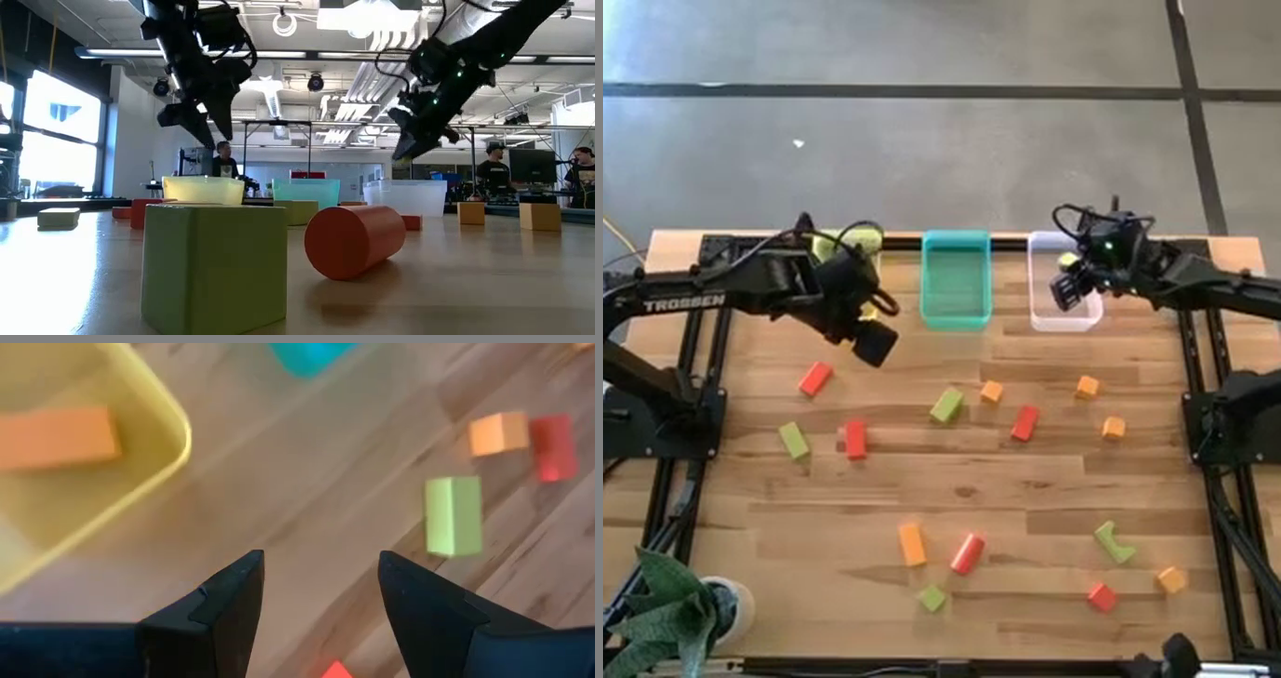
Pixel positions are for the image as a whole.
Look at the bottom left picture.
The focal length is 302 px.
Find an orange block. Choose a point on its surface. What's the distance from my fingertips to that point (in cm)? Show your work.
Where the fingertips would meet: at (327, 566), depth ~ 11.0 cm
Orange block: at (56, 436), depth ~ 16.7 cm
Ahead = object depth - fingertip depth = 16.7 - 11.0 = 5.7 cm
Right of the fingertips ~ -14.7 cm
Down from the fingertips ~ -6.2 cm
Total distance = sqrt(ahead**2 + right**2 + down**2) = sqrt(5.7**2 + (-14.7)**2 + (-6.2)**2) = 16.9 cm
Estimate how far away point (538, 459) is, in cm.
28.4
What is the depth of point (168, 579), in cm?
20.1
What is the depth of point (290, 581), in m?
0.223
